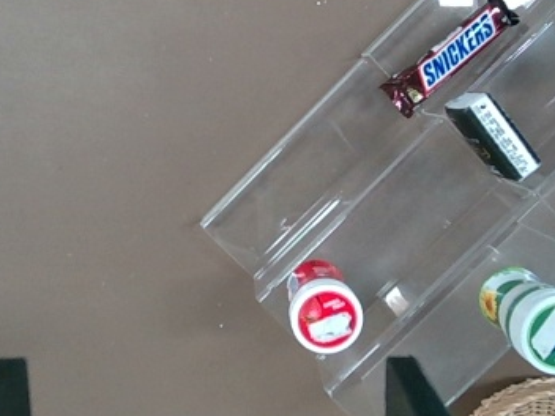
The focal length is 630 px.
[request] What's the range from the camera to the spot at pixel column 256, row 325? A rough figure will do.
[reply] 63 cm
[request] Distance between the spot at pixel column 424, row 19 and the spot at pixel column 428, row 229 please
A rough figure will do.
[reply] 20 cm
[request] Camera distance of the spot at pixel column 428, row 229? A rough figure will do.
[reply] 62 cm
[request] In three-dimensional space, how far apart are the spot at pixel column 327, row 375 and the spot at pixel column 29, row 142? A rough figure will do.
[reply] 35 cm
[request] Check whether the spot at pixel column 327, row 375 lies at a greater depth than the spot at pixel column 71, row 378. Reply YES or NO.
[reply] NO
